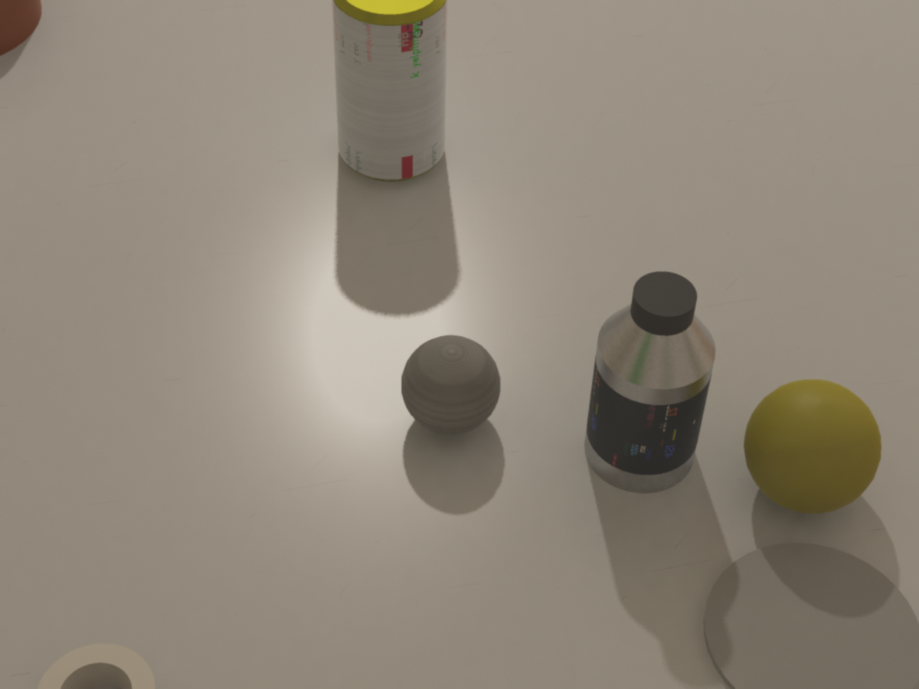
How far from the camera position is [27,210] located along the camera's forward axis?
940 mm

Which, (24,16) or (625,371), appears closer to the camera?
(625,371)

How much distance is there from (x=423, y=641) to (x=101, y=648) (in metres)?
0.147

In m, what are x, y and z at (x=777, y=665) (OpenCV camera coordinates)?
(0.147, 0.149, 0.734)

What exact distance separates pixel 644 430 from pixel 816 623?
0.122 m

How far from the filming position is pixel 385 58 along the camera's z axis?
89.4 centimetres

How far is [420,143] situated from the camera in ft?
3.104

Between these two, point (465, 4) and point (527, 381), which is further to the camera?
point (465, 4)

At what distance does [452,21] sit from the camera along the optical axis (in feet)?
3.544

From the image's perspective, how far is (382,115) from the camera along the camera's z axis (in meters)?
0.923

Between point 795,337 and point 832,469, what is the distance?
0.144 m

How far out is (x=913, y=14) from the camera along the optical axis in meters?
1.097

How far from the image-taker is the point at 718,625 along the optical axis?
0.749 meters

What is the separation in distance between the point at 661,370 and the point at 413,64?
26.0 centimetres

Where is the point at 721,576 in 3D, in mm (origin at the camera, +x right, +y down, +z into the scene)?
(127, 112, 768)

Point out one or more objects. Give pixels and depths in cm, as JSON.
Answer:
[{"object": "ball", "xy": [812, 446], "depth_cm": 75.4}]

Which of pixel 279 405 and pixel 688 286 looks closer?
pixel 688 286

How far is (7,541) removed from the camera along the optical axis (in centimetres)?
77.7
